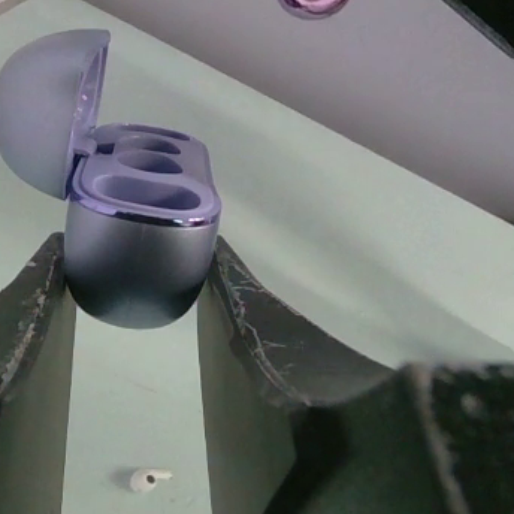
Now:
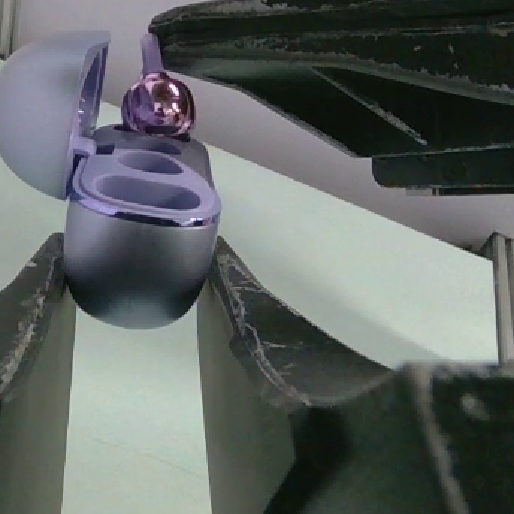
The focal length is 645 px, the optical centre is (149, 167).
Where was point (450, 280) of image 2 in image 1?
[503, 260]
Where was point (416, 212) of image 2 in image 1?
[473, 184]
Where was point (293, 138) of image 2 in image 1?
[353, 97]
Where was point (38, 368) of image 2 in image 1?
on the gripper
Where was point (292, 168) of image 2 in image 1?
[347, 128]
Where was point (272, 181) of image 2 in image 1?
[326, 140]
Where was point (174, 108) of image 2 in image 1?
moved
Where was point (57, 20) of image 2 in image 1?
out of view
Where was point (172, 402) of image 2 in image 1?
on the gripper
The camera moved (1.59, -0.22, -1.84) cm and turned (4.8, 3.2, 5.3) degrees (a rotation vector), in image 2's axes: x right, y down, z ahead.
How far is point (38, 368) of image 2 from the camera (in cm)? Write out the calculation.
In image 1: it moves with the camera, so can't triangulate
Depth ≈ 7.5 cm
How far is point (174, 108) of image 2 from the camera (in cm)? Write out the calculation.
In image 1: it moved, so can't triangulate
Depth ≈ 14.2 cm
